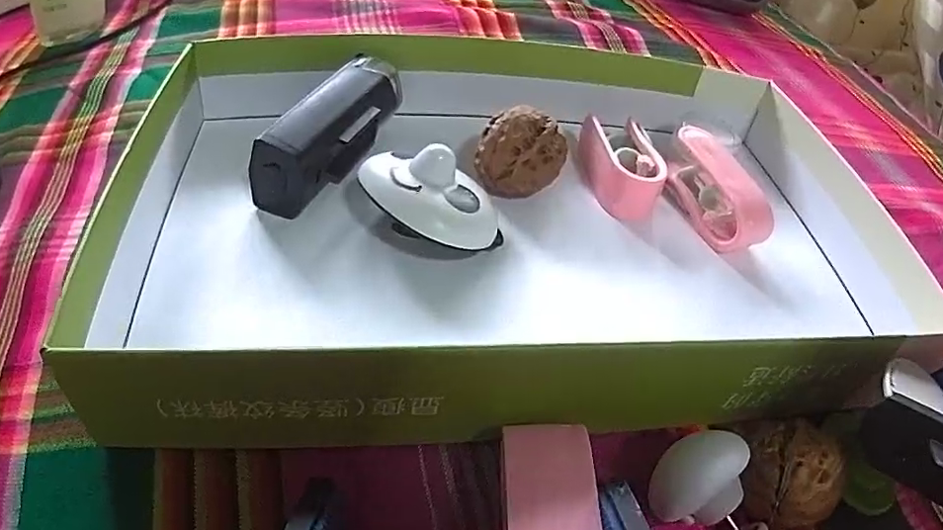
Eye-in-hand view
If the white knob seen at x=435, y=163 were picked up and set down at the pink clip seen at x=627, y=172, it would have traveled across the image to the right.
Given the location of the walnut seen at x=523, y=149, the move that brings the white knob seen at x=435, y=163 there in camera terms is 1.0in to the right, 0.4in up and 0.8in forward.
